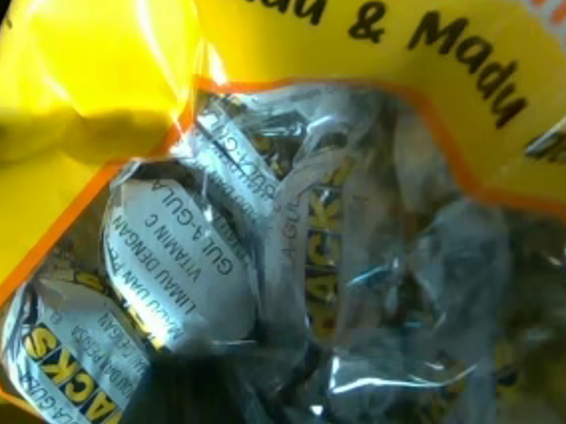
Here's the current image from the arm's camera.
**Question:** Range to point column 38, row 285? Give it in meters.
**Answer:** Around 0.081 meters.

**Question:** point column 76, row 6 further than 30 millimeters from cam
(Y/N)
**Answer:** Y.

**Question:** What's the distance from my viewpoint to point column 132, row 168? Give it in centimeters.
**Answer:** Around 8.0 centimeters.

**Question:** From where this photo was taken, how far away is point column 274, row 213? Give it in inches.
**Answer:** Around 3.3 inches.

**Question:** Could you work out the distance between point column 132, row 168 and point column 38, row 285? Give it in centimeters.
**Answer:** Around 2.0 centimeters.

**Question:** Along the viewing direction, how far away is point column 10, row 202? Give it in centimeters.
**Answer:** Around 7.8 centimeters.

